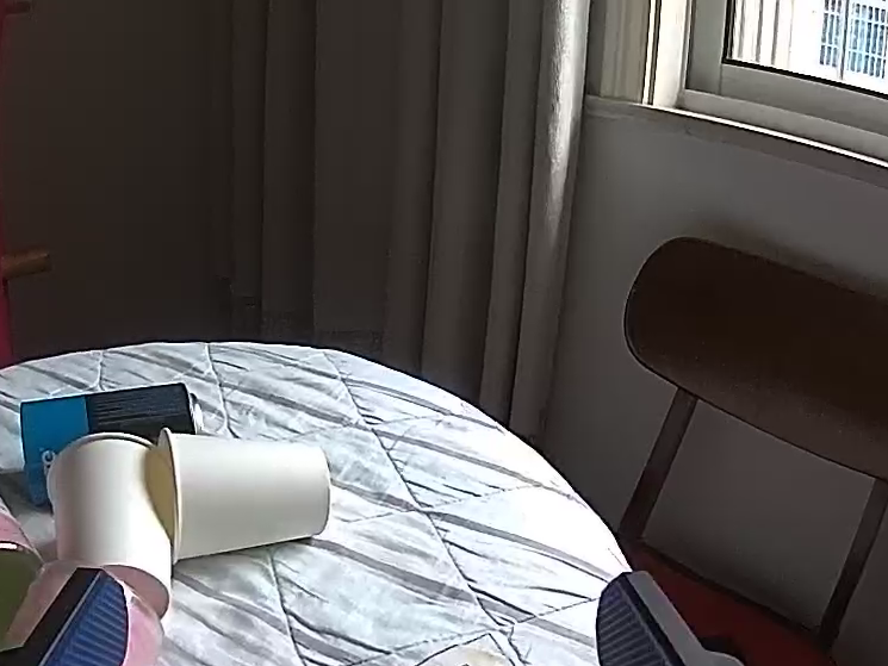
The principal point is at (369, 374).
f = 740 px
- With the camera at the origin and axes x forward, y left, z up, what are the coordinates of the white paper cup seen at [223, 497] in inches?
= (14.8, 2.8, -2.1)
